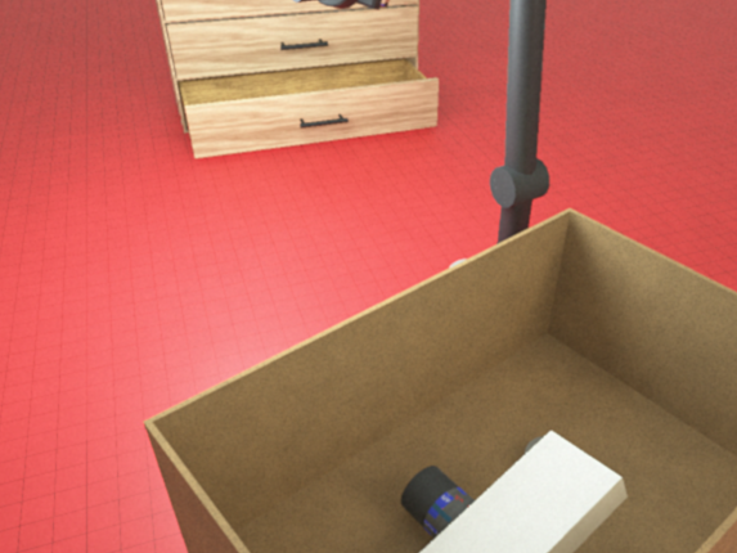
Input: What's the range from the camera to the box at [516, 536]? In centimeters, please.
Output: 63.0
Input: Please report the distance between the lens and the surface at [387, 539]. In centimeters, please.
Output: 74.8
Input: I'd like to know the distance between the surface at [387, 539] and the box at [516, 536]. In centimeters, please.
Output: 17.5
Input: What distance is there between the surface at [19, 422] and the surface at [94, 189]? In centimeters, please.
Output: 63.4
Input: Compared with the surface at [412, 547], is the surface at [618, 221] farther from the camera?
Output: Yes
